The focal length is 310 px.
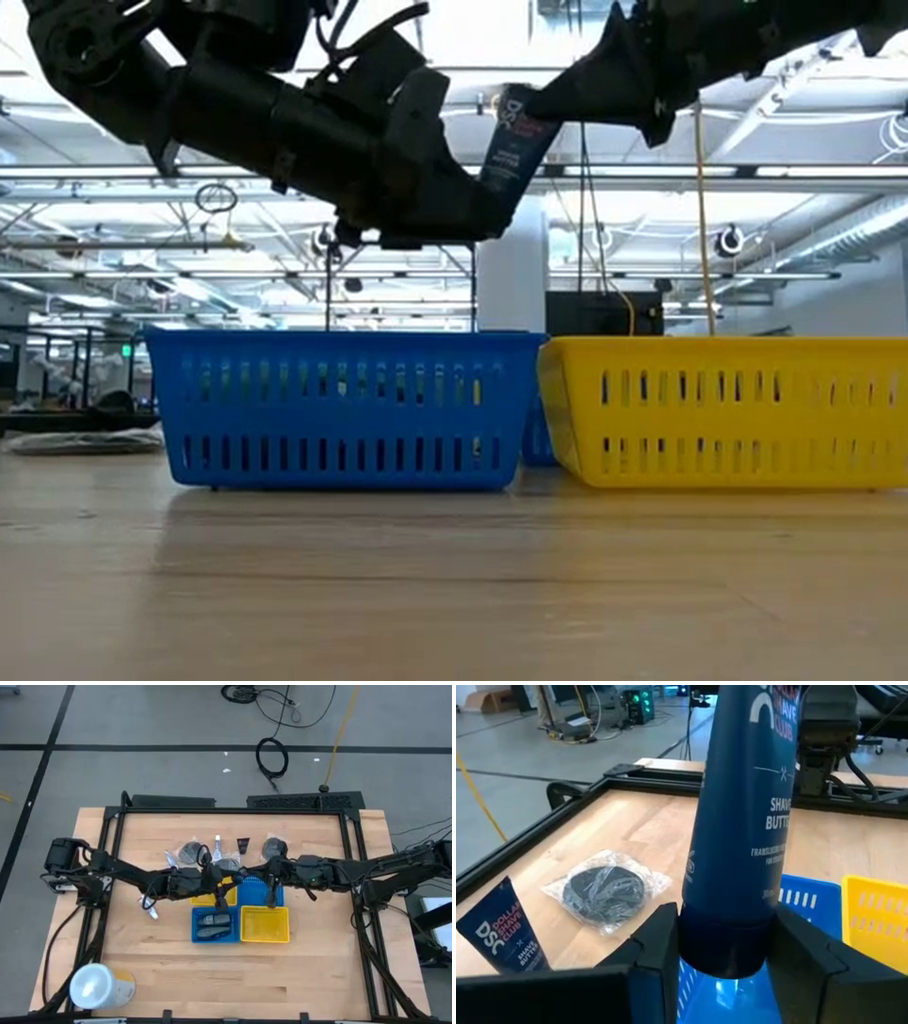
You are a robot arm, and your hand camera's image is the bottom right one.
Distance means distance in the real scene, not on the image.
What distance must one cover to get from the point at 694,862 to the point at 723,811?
16 mm

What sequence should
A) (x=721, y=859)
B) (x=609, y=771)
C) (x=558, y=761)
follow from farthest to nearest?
(x=558, y=761) → (x=609, y=771) → (x=721, y=859)

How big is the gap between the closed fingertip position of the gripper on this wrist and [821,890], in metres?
0.183

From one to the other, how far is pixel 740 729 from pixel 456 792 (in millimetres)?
3530

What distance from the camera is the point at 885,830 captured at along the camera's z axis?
41.0cm

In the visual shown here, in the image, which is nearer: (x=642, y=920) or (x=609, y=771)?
(x=642, y=920)

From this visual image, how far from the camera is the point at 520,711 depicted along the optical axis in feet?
18.166

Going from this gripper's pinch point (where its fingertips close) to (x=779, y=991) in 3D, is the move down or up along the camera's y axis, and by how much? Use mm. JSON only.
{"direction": "down", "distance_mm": 18}

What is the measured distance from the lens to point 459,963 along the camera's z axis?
28.4 cm

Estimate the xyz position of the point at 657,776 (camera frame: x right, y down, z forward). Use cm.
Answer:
(-4.8, -15.1, 59.8)

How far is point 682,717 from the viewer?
4670 mm

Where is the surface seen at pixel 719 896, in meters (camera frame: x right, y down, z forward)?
(0.010, 0.011, 0.081)

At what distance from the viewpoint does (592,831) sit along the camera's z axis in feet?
1.516

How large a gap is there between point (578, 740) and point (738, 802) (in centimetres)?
443.9

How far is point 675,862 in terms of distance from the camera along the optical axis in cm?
38.6

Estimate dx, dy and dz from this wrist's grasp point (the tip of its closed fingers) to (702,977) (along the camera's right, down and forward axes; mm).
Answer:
(3, 82, 144)

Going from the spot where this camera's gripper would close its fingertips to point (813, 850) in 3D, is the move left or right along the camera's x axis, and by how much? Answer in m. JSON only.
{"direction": "right", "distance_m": 0.155}

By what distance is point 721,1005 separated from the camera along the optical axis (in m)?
0.232

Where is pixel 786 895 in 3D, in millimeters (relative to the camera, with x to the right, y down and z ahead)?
(95, 37, 274)

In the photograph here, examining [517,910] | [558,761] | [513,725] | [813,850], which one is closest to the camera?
[517,910]

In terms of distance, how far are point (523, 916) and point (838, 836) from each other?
380mm

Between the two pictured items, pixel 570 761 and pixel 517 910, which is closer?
pixel 517 910

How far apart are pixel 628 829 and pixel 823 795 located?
12.08 inches

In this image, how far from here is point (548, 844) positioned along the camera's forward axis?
439 millimetres

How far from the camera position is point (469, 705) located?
5490 millimetres

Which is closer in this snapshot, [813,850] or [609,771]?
[813,850]

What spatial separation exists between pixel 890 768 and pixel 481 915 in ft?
9.660
